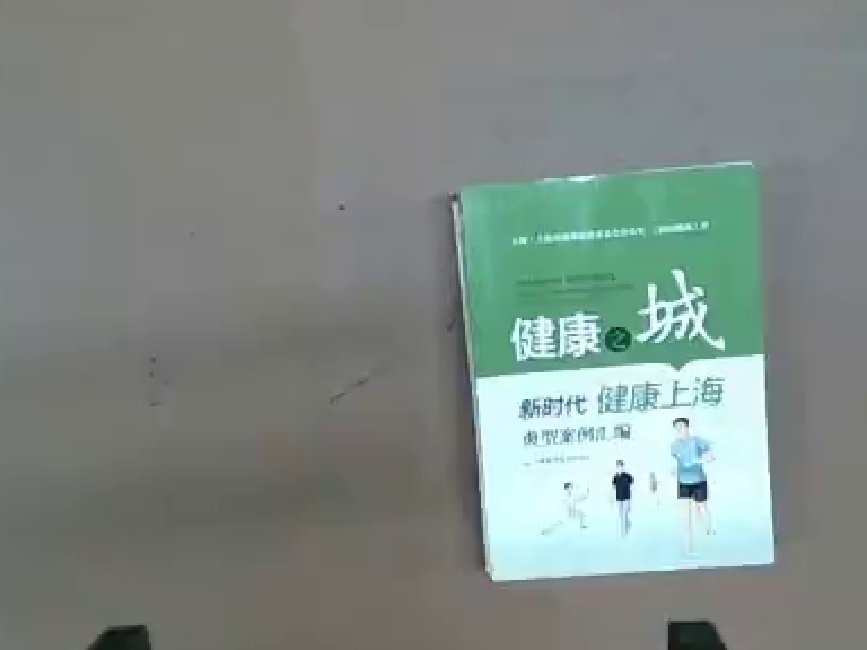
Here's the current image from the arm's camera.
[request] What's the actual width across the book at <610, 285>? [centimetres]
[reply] 17.3 cm wide.
